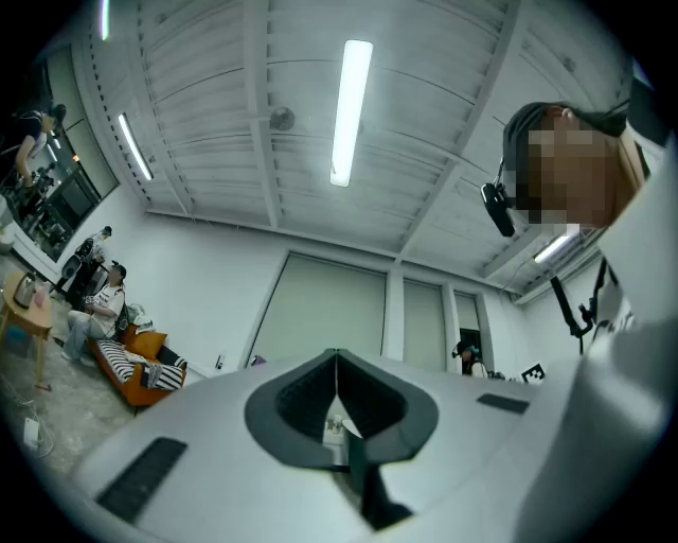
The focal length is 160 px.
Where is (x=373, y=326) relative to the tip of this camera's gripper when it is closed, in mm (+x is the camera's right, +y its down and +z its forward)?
(463, 644, 1887)

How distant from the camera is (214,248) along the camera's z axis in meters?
2.101

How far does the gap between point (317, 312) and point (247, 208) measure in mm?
1902

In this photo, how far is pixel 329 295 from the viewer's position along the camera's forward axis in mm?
2146

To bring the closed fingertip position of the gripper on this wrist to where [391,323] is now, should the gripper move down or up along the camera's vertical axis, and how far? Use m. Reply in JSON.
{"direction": "down", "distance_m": 0.586}

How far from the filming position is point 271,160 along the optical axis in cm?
149.5

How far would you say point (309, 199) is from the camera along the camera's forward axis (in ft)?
6.370

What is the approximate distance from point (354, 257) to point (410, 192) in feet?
3.759

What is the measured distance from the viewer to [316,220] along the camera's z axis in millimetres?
2202

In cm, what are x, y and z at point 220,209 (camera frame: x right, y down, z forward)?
(-199.5, -108.7, 228.2)

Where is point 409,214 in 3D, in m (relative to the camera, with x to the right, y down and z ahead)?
(0.906, -0.729, 1.842)

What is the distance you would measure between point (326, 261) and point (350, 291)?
22.92 inches

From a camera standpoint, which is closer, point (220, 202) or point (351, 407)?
point (351, 407)

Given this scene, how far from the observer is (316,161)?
1.498 meters

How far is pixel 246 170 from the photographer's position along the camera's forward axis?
1.650 m

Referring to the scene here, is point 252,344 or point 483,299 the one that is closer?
point 252,344

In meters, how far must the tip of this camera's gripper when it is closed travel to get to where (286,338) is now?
1.929

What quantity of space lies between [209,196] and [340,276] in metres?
2.523

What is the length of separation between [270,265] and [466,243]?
282.4 centimetres

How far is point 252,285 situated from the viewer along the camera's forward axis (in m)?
1.896

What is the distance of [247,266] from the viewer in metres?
2.022

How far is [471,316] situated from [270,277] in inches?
130.51

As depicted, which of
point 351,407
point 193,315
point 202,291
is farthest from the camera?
point 202,291

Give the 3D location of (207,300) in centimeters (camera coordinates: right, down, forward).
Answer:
(-166.2, 35.7, 169.7)

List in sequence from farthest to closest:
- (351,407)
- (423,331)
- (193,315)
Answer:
(423,331) → (193,315) → (351,407)

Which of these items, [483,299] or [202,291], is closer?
[202,291]

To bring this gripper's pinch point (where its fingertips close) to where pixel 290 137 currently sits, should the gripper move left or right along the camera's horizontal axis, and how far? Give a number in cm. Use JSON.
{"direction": "left", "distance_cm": 47.6}
